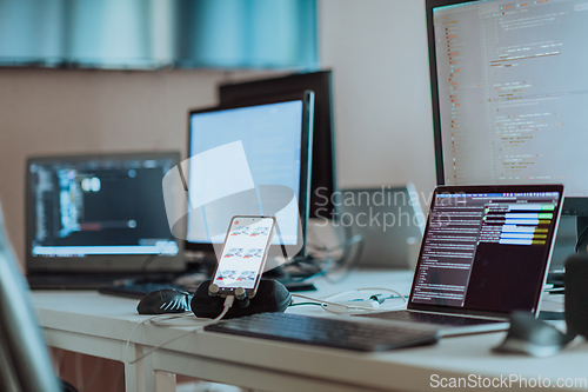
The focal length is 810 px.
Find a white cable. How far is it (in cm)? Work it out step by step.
Pixel: (346, 305)
Edge pixels: (292, 296), (405, 299)
Size in pixels = √((405 - 292)² + (299 - 296)²) = 113 px
Actual size ≈ 19.3 cm
Depth = focal length · actual size / size in pixels = 810 · 19.3 / 113 = 138.3 cm
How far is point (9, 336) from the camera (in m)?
0.97
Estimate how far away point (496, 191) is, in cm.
132.5
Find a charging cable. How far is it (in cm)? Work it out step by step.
Pixel: (167, 317)
Edge pixels: (125, 351), (234, 301)
Size in pixels = √((234 - 125)² + (351 - 301)²) = 120 px
Actual size ≈ 19.3 cm
Depth = focal length · actual size / size in pixels = 810 · 19.3 / 120 = 130.3 cm
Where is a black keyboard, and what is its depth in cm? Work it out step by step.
Pixel: (325, 332)
Edge pixels: (205, 327), (435, 339)
Size in pixels = √((435 - 205)² + (339 - 327)²) = 230 px
Actual size ≈ 32.4 cm
Depth = focal length · actual size / size in pixels = 810 · 32.4 / 230 = 114.1 cm
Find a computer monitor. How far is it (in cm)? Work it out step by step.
Pixel: (249, 167)
Edge pixels: (211, 252), (281, 97)
Size in pixels = √((281 - 211)² + (252 - 97)²) = 170 px
Actual size ≈ 36.7 cm
Depth = focal length · actual size / size in pixels = 810 · 36.7 / 170 = 174.9 cm
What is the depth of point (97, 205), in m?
1.95
